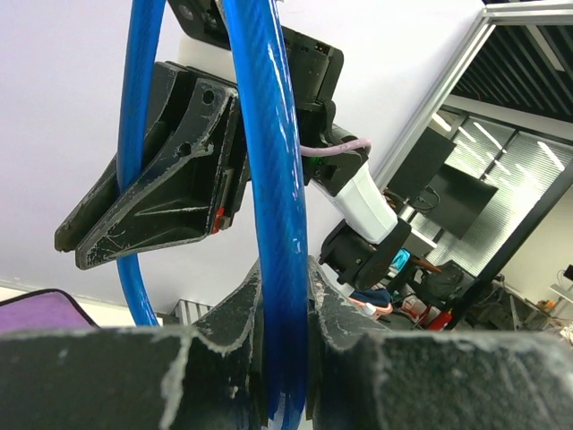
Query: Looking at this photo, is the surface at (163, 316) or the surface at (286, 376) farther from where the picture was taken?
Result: surface at (163, 316)
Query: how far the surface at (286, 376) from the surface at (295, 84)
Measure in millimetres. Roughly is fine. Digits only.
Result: 232
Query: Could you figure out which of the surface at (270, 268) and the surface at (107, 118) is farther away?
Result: surface at (107, 118)
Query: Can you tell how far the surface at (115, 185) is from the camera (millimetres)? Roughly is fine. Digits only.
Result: 194
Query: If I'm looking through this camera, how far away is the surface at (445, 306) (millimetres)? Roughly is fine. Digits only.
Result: 3672
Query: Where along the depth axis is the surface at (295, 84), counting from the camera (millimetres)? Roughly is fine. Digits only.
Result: 270
